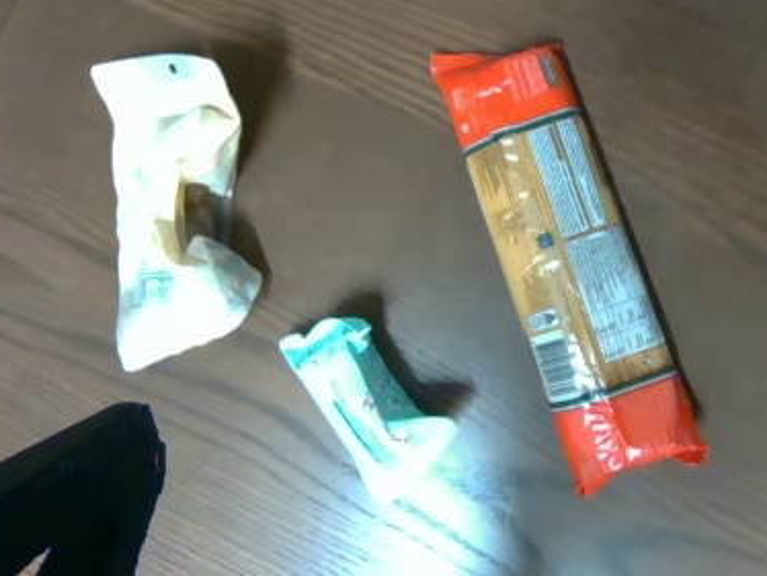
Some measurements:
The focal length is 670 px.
Would a leftward swipe starting at the teal wrapper near (361, 402), as seen by the camera, head toward the orange pasta pack? -> No.
Which side of the teal wrapper near (361, 402) would I tap, left or right as seen in the image, to move it closer to the orange pasta pack? -> Left.
